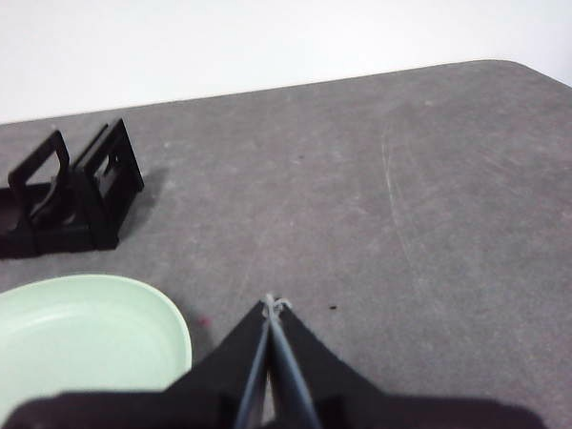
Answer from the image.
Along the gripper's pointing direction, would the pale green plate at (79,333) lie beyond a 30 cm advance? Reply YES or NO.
NO

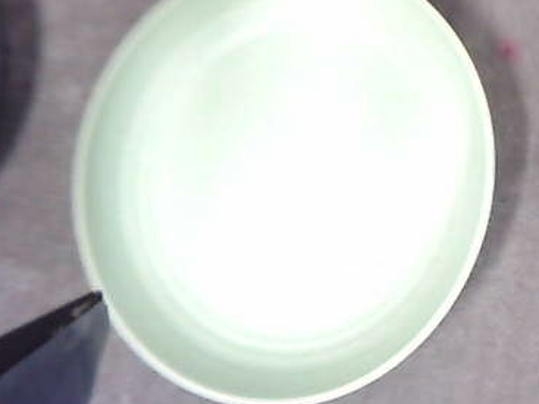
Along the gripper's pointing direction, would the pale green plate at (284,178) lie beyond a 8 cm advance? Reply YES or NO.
YES

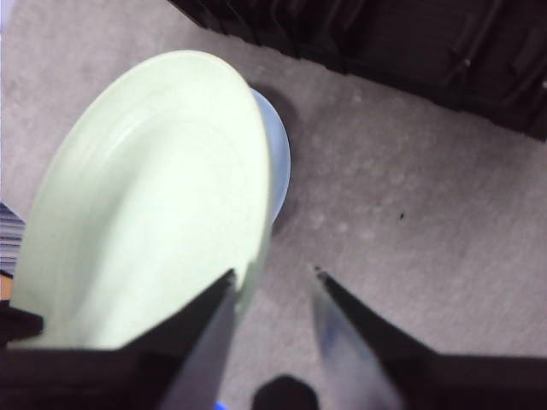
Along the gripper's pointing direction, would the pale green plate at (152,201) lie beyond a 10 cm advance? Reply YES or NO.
NO

